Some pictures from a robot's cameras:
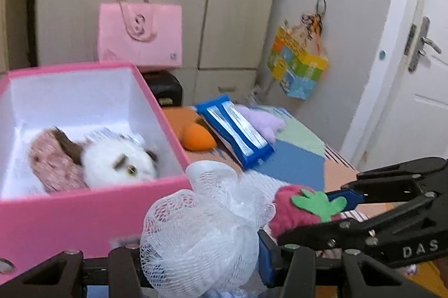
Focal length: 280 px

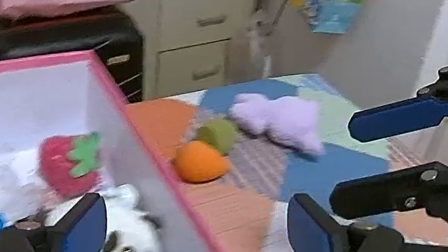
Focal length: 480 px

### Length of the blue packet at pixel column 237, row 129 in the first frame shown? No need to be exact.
13 cm

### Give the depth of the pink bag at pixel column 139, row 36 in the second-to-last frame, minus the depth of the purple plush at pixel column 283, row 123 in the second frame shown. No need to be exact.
39 cm

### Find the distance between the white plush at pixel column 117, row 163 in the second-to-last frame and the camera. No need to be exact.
27 cm

